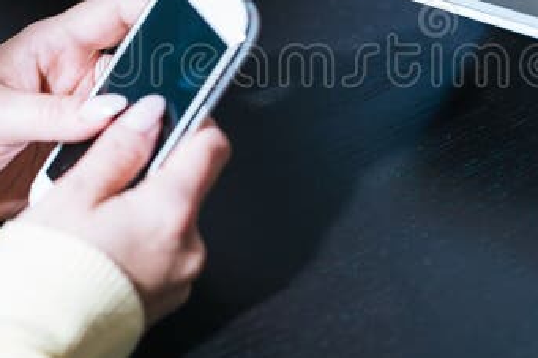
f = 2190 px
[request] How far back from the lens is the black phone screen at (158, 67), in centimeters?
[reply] 90.0 cm
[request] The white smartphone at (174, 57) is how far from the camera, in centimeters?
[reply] 89.2 cm
